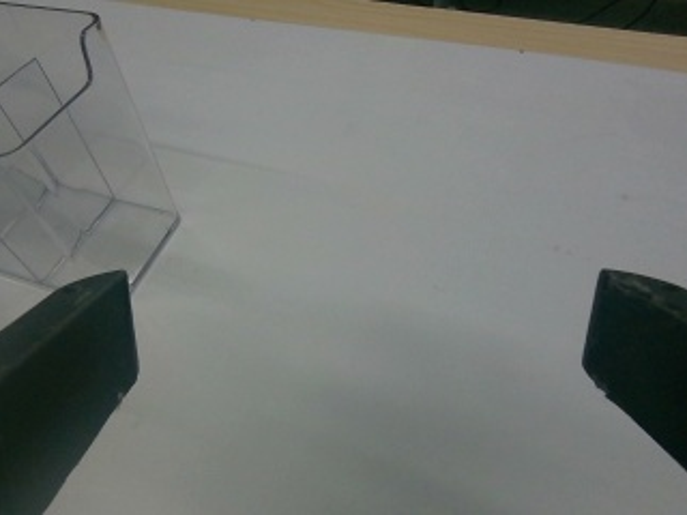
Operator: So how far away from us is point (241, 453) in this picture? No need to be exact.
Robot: around 164 mm
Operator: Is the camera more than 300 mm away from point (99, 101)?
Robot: nope
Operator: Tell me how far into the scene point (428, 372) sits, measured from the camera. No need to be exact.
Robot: around 182 mm
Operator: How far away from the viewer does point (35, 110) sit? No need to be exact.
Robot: around 178 mm
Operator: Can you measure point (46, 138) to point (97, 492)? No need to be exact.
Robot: around 121 mm
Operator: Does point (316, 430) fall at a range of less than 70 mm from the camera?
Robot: nope
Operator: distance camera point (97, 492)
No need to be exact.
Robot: around 156 mm
